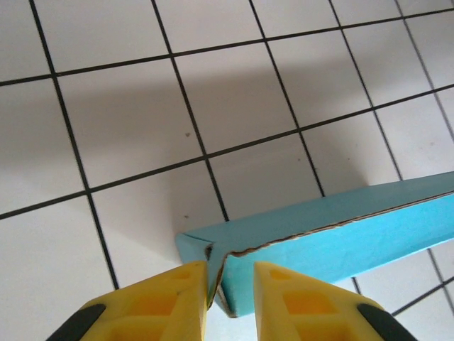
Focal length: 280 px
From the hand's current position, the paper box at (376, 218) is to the right.
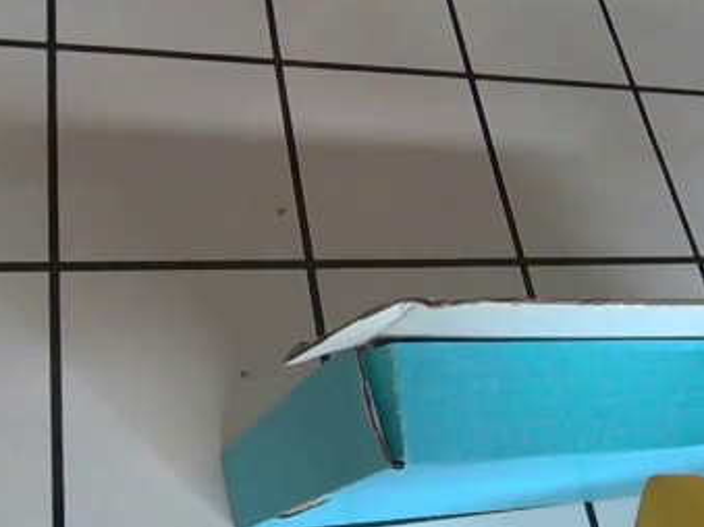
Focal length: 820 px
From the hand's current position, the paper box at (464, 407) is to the right.
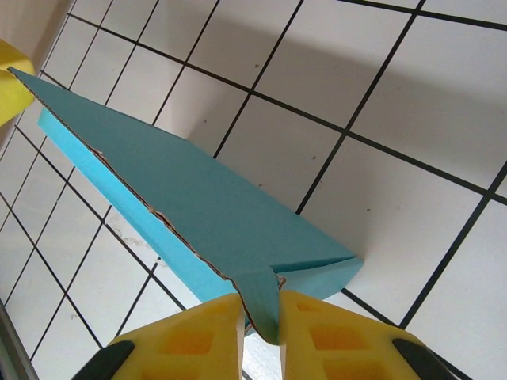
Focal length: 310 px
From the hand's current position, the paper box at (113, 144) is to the left.
